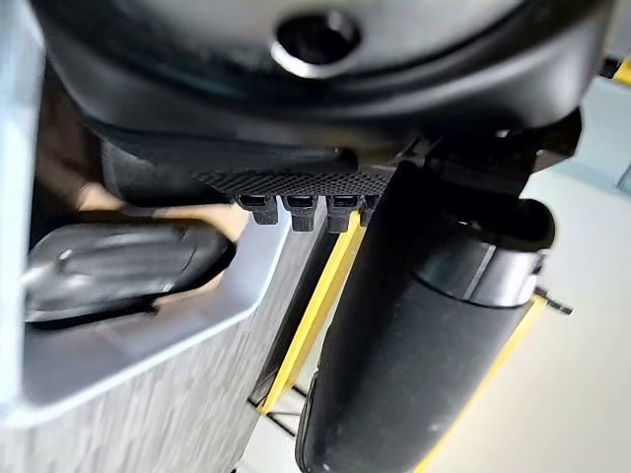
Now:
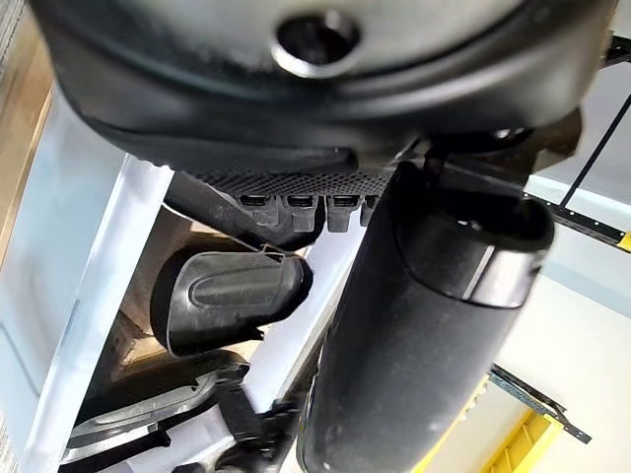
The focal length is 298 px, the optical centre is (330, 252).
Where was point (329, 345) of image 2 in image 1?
on the gripper
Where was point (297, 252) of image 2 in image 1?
hidden
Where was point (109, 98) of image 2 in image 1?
on the gripper
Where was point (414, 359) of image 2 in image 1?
on the gripper
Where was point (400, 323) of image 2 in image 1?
on the gripper
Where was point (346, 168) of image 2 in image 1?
on the gripper
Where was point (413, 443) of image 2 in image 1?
on the gripper
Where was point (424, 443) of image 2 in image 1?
on the gripper
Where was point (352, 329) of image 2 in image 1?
on the gripper
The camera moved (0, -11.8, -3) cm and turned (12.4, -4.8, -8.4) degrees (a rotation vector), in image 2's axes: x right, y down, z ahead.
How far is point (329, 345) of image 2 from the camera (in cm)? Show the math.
In image 1: it moves with the camera, so can't triangulate
Depth ≈ 8.0 cm
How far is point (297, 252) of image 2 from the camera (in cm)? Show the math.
In image 1: hidden, so can't triangulate
Depth ≈ 47.5 cm
